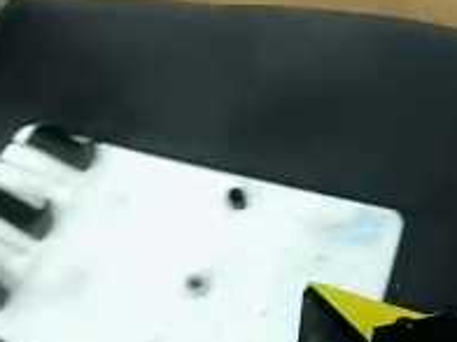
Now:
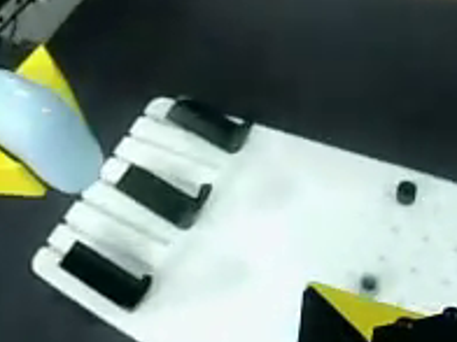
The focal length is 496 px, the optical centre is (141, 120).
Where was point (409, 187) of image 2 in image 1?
[238, 193]
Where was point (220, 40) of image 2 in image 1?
[87, 69]
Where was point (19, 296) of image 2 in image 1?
out of view
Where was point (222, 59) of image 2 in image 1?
[87, 86]
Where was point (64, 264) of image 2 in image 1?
out of view
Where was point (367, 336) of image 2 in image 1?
on the gripper
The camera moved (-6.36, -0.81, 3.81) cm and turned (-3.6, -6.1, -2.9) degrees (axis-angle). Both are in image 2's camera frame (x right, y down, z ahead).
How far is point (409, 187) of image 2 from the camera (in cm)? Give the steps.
In image 1: (238, 193)
Lens distortion: too large to triangulate
Depth ~ 24.9 cm
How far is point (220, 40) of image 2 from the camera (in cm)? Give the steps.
In image 1: (87, 69)
Lens distortion: small
Corrected for the turn = (87, 69) rotated by (3.6, 6.1, 2.9) degrees = (143, 36)
Disparity in x = 143 - 220 = -77 px
Pixels from centre = 143 - 141 = 2 px
Depth = (focal length * move right - pixels from centre * move ahead) / disparity = (496 * (-6.36) - 2 * 3.81) / (-77) = (-3154.56 - 7.62) / (-77) = -3162.18 / (-77) = 41.1 cm
